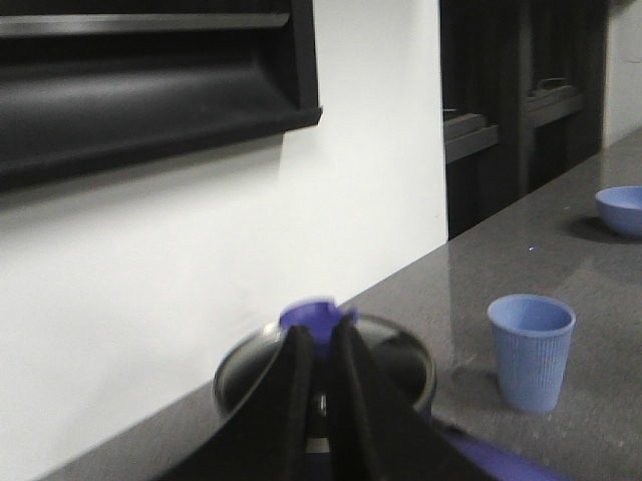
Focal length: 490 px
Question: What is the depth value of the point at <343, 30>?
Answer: 0.707 m

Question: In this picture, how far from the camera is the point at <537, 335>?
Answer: 0.494 m

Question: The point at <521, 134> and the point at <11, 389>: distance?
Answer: 1.723 m

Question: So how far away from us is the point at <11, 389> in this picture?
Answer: 0.484 m

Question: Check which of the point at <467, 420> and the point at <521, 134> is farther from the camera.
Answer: the point at <521, 134>

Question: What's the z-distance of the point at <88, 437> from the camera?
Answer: 0.540 m

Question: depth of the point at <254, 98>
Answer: 0.568 m

